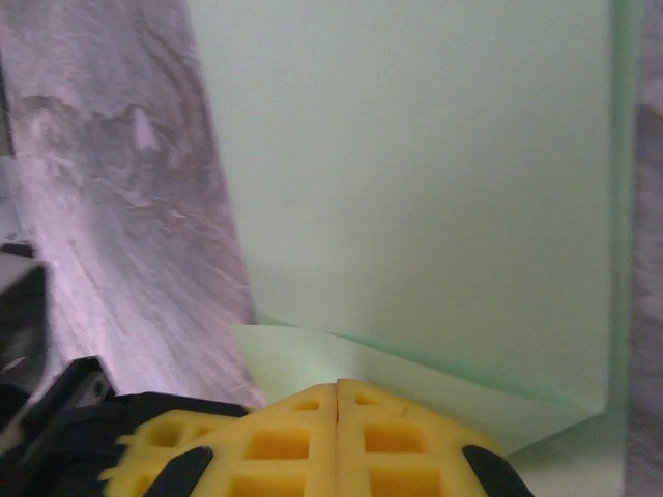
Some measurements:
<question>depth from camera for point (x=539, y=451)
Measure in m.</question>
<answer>0.07 meters</answer>
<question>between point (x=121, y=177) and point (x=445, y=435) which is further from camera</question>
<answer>Point (x=121, y=177)</answer>
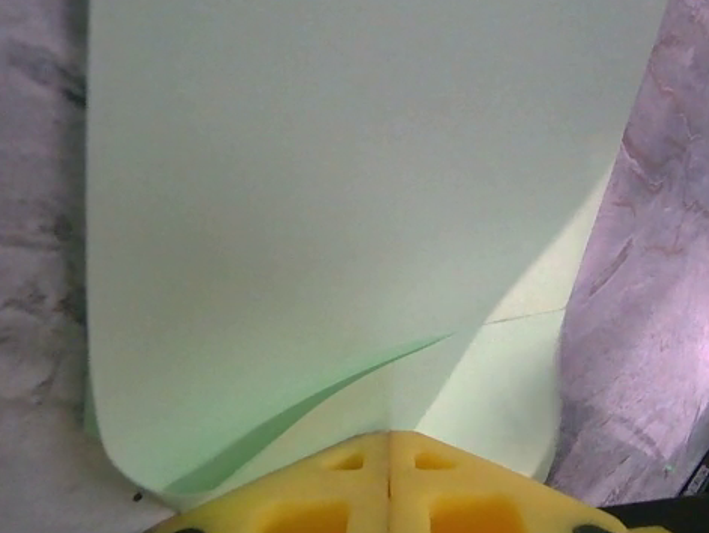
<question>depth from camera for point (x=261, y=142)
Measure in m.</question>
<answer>0.06 meters</answer>
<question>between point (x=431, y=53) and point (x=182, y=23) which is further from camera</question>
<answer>Point (x=431, y=53)</answer>
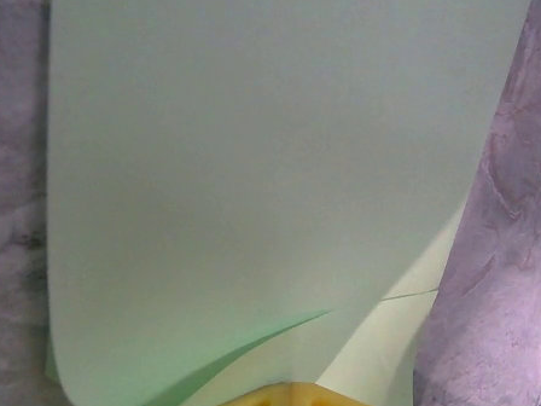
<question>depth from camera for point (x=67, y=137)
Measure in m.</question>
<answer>0.05 meters</answer>
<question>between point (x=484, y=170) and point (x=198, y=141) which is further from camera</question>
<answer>Point (x=484, y=170)</answer>
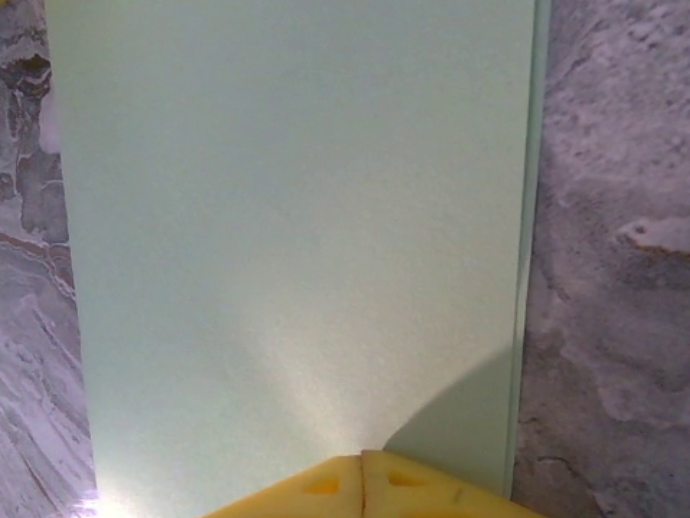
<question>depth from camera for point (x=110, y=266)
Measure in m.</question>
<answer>0.12 meters</answer>
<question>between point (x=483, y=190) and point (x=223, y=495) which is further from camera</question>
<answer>Point (x=223, y=495)</answer>
